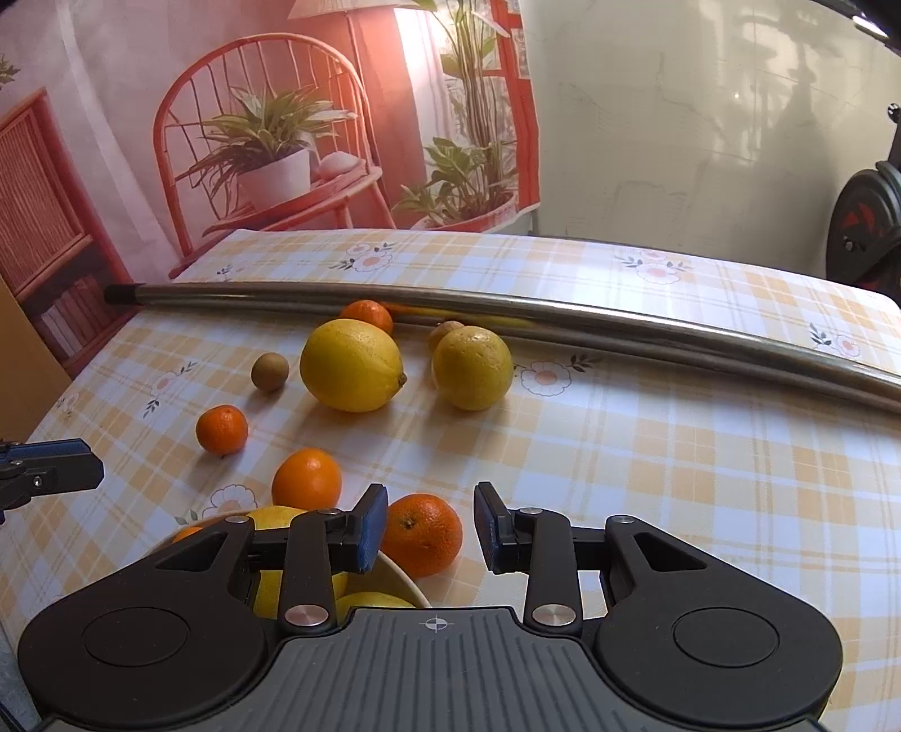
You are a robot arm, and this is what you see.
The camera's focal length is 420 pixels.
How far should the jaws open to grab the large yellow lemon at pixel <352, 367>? roughly 59 mm
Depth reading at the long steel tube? roughly 248 mm
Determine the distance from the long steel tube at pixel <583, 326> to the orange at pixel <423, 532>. roughly 161 mm
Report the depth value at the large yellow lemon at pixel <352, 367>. roughly 228 mm
